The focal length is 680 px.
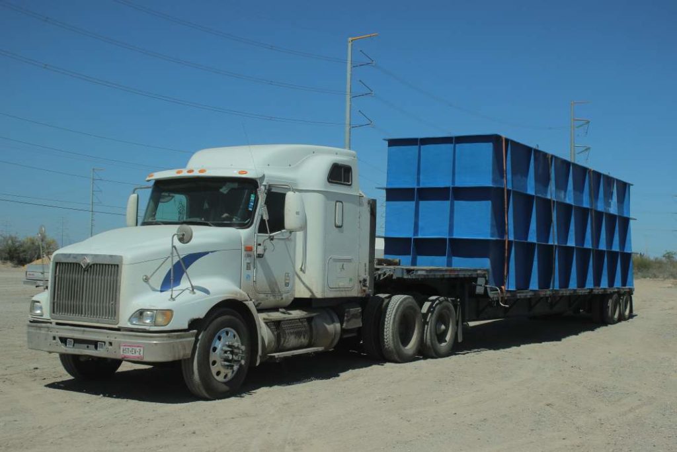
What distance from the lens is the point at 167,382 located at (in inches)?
365

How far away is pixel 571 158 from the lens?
148ft

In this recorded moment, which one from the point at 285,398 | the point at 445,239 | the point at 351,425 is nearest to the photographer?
the point at 351,425

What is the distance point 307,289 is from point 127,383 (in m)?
2.76

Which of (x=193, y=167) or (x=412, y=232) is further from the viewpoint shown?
(x=412, y=232)

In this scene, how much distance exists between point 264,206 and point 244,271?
93cm

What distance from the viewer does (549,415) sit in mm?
7801

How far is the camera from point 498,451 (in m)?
6.25

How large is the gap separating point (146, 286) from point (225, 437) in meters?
2.18

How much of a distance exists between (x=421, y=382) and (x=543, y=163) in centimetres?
730

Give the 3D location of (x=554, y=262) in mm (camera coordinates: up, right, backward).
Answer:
(-823, 4887, -15461)

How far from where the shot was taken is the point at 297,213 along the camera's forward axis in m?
8.99

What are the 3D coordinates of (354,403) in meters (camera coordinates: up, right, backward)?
(-2.13, 0.19, -8.20)

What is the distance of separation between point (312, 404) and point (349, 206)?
360cm

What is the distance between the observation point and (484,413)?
7.84 metres

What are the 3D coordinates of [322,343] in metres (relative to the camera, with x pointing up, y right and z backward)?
(-1.72, -0.23, -10.04)

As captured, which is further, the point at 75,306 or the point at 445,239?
the point at 445,239

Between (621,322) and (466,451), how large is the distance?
51.8 feet

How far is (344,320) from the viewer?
10.6 meters

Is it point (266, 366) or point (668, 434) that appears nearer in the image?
point (668, 434)

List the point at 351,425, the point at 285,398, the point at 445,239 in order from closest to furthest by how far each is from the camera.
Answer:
the point at 351,425 → the point at 285,398 → the point at 445,239

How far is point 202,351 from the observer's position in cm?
790

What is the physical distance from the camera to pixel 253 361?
28.7 feet
